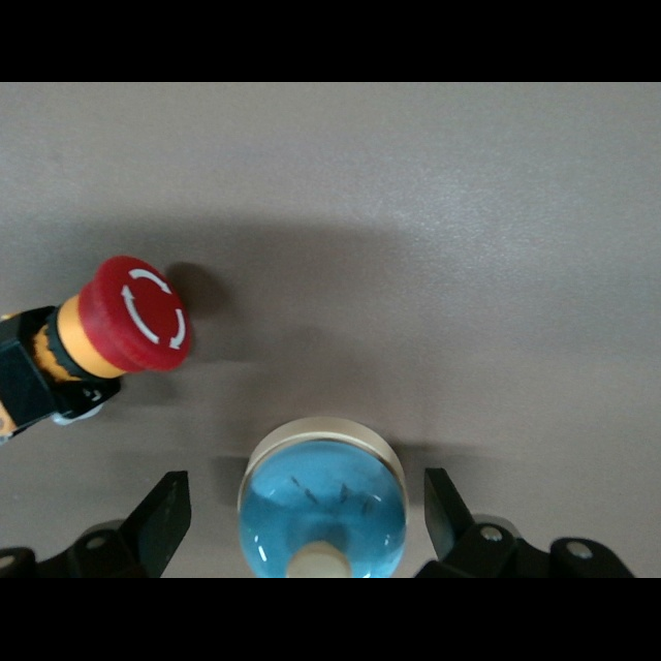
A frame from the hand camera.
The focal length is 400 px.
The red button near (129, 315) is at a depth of 0.116 m.
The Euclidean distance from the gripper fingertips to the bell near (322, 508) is 0.041 m.
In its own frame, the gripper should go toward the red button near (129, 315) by 0.049 m to the left and 0.069 m up.
